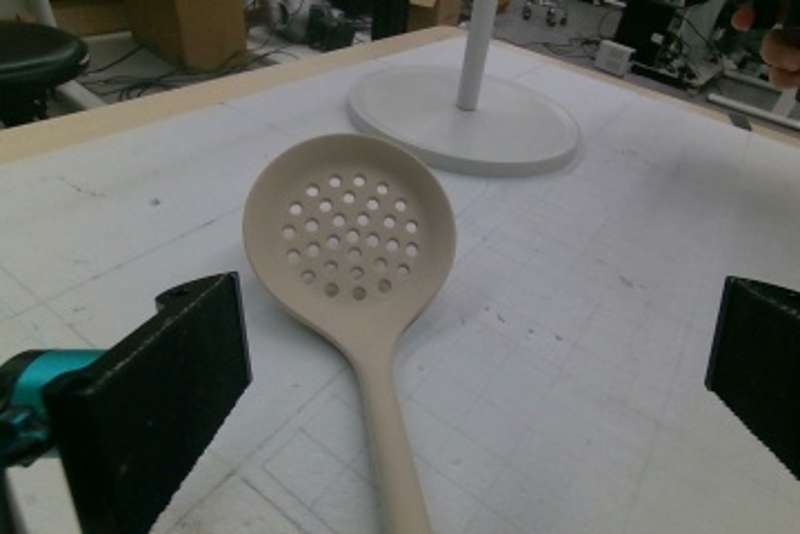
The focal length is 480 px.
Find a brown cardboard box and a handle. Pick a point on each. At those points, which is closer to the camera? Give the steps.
Brown cardboard box: pixel (192, 30), depth ≈ 190.2 cm
Handle: pixel (398, 477), depth ≈ 17.5 cm
Depths: 17.5 < 190.2
Answer: handle
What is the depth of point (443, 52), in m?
0.610
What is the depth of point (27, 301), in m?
0.215
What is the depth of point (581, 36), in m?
3.365
